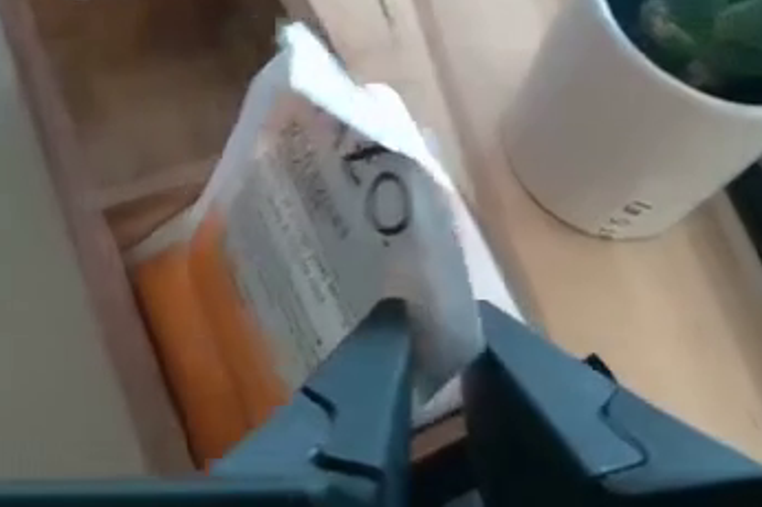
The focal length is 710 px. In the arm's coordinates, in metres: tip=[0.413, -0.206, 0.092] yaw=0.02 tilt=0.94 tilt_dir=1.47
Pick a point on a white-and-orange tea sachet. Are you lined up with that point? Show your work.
White-and-orange tea sachet: pixel (320, 236)
Going straight down, the gripper lands at: (442, 324)
Offset right in the image ≈ -0.020 m
Offset up in the image ≈ 0.012 m
Image right, in the arm's axes = (cos(yaw), sin(yaw)) = (cos(0.02), sin(0.02)) = (1.000, 0.020)
Image up, in the arm's axes = (-sin(yaw), cos(yaw)) = (-0.020, 1.000)
Move = offset right × image right + offset up × image up = -0.020 × (1.000, 0.020) + 0.012 × (-0.020, 1.000) = (-0.020, 0.012) m
New position = tip + move = (0.413, -0.206) + (-0.020, 0.012) = (0.393, -0.194) m
Distance to move = √((-0.020)² + 0.012²) = 0.023 m
Lined up (within 0.02 m)? 0.023 ≥ 0.02, so no
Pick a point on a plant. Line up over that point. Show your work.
Plant: pixel (681, 69)
Going straight down, the gripper lands at: (442, 324)
Offset right in the image ≈ 0.076 m
Offset up in the image ≈ 0.090 m
Image right, in the arm's axes = (cos(yaw), sin(yaw)) = (cos(0.02), sin(0.02)) = (1.000, 0.020)
Image up, in the arm's axes = (-sin(yaw), cos(yaw)) = (-0.020, 1.000)
Move = offset right × image right + offset up × image up = 0.076 × (1.000, 0.020) + 0.090 × (-0.020, 1.000) = (0.074, 0.092) m
New position = tip + move = (0.413, -0.206) + (0.074, 0.092) = (0.487, -0.114) m
Distance to move = √(0.074² + 0.092²) = 0.118 m
Already lined up (within 0.02 m)? 0.118 ≥ 0.02, so no
